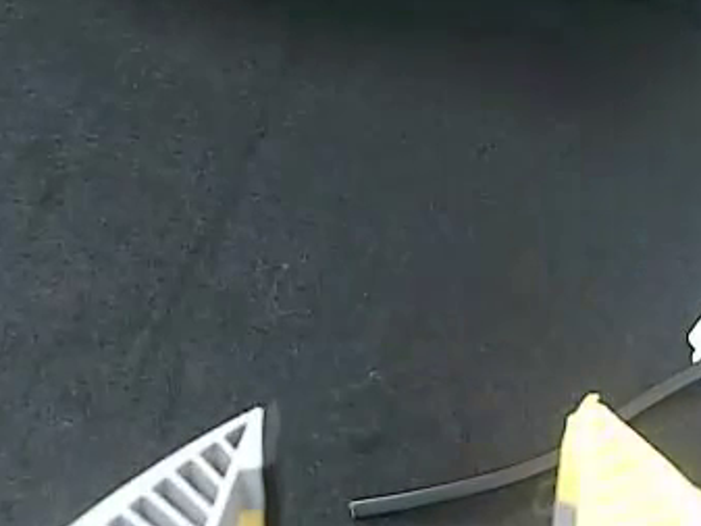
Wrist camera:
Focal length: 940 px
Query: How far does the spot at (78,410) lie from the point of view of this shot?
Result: 0.254 m.
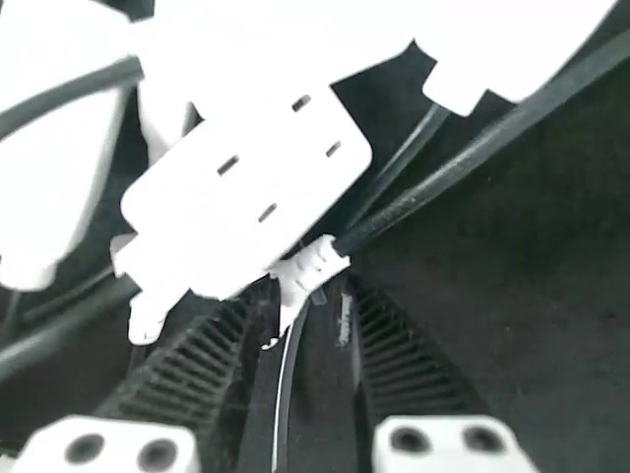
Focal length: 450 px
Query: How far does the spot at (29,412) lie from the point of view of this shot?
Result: 0.169 m.
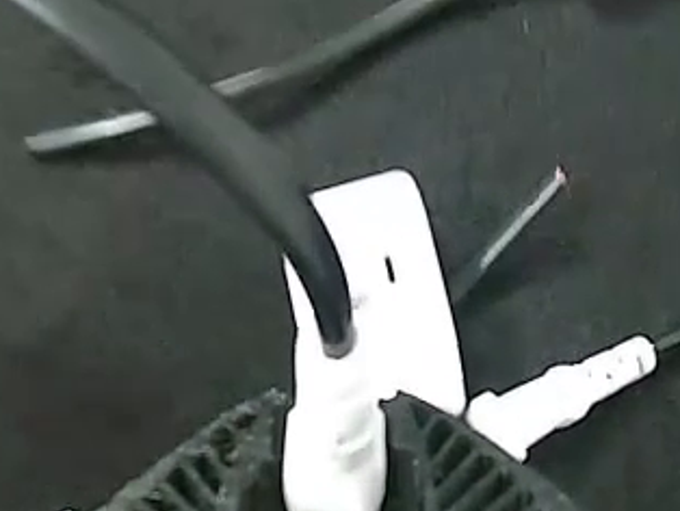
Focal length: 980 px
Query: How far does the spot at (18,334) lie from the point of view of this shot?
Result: 0.234 m.
